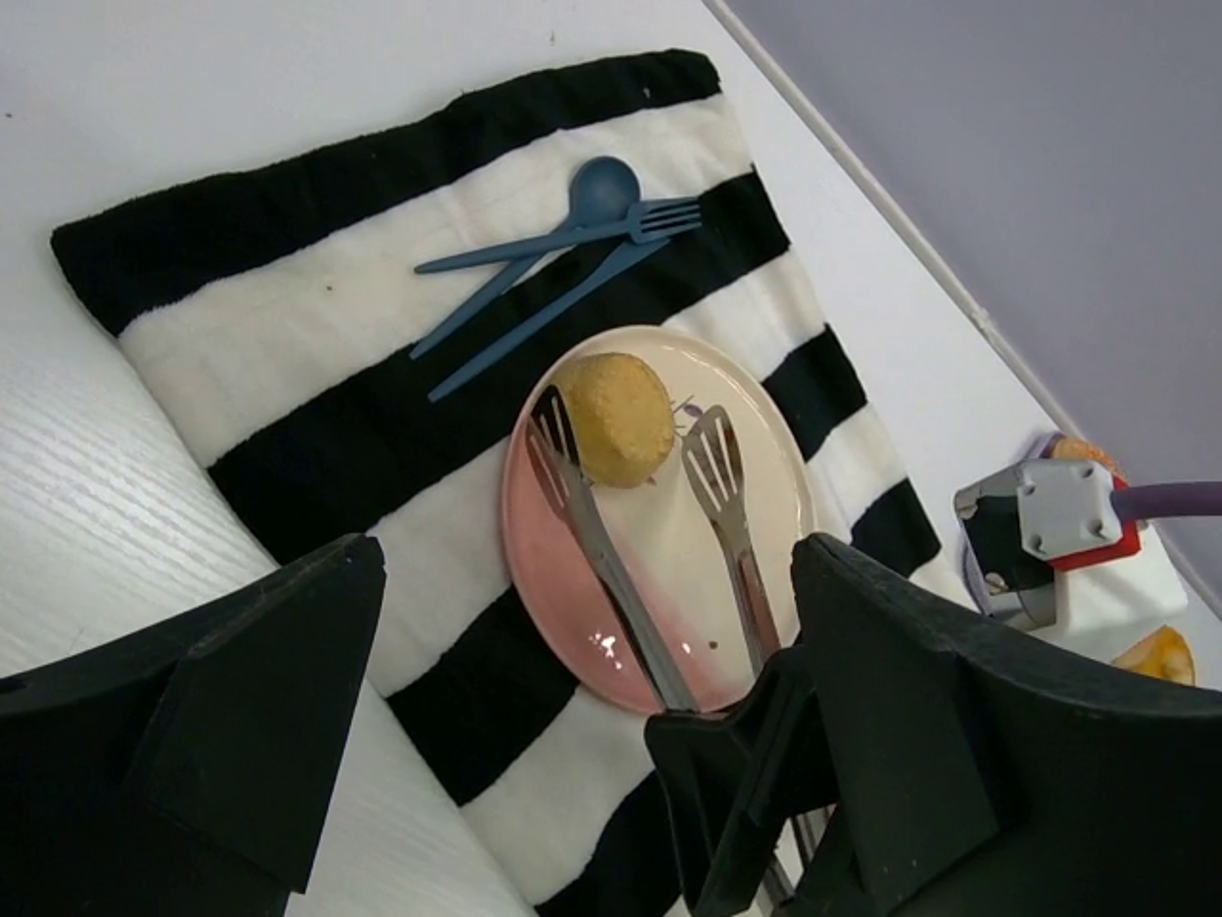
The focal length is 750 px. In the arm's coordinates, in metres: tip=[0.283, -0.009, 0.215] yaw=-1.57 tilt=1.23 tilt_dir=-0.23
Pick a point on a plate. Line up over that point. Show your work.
Plate: pixel (659, 530)
Spot straight below the gripper: (339, 617)
Error right in the picture ~ 0.161 m
Error up in the picture ~ 0.052 m
Picture right, in the arm's axes = (cos(yaw), sin(yaw)) = (cos(-1.57), sin(-1.57)) = (0.001, -1.000)
Picture up, in the arm's axes = (-sin(yaw), cos(yaw)) = (1.000, 0.001)
Move = error right * picture right + error up * picture up = 0.161 * (0.001, -1.000) + 0.052 * (1.000, 0.001) = (0.052, -0.161) m
New position = tip + move = (0.283, -0.009) + (0.052, -0.161) = (0.335, -0.170) m
Distance to move = sqrt(0.052**2 + (-0.161)**2) = 0.169 m
Already lined up (within 0.02 m)? 0.169 >= 0.02, so no
